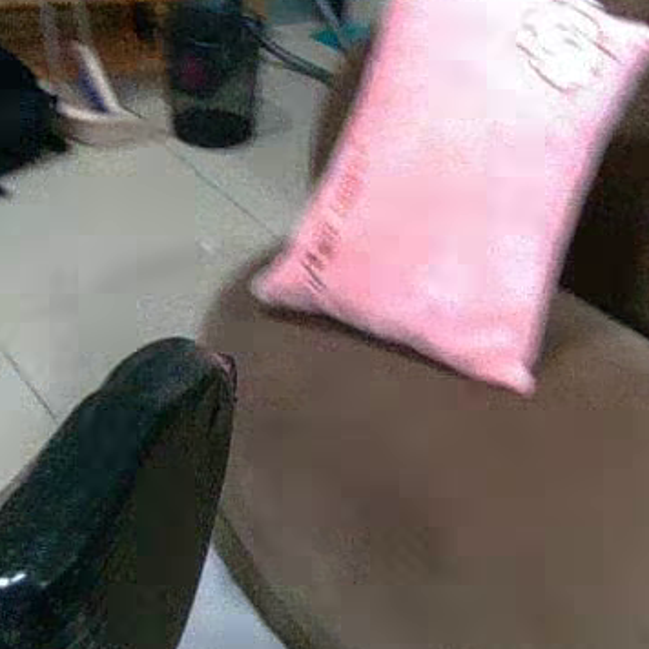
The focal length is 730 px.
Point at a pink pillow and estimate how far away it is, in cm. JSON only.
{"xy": [458, 188], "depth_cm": 65.3}
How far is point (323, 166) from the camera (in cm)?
82.5
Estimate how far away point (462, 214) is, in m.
0.65
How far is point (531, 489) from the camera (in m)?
0.60
